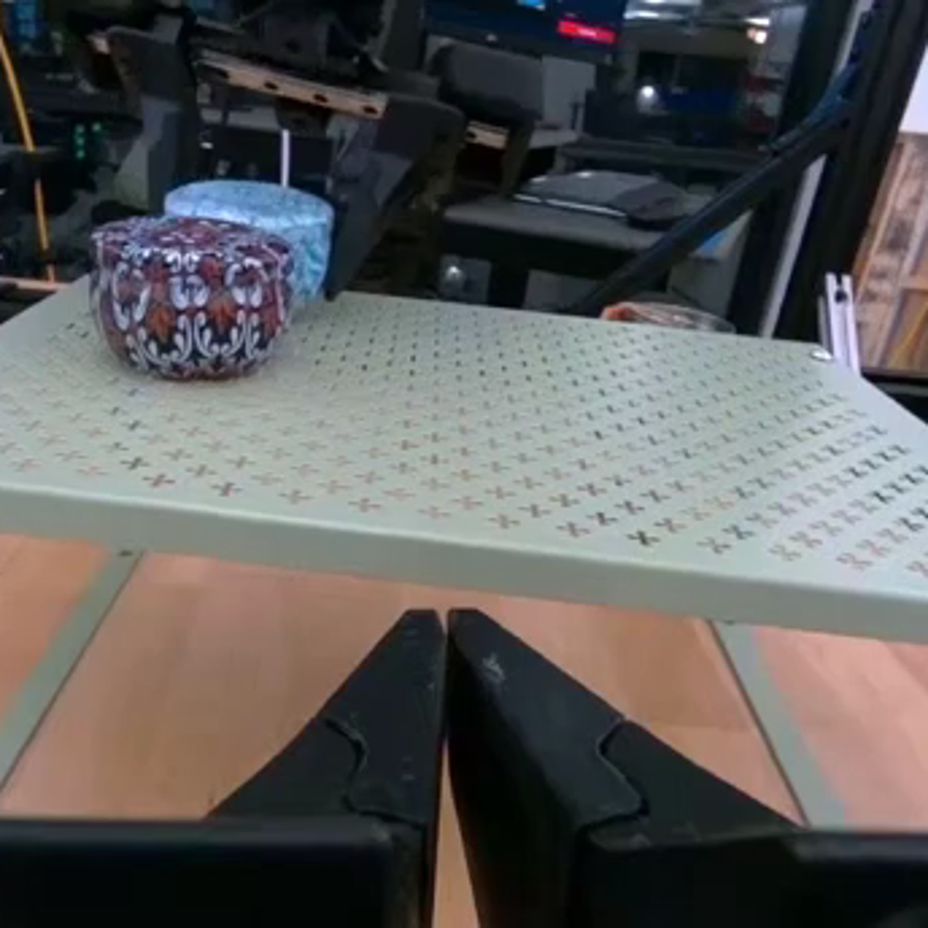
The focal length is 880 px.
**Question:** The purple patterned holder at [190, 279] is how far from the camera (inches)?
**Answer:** It's about 9.3in away.

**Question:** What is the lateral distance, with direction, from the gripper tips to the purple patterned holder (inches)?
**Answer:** I'd say 2.2in left.

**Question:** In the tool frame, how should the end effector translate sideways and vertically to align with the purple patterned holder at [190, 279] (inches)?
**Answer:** Shift 2.2in left and 1.1in up.

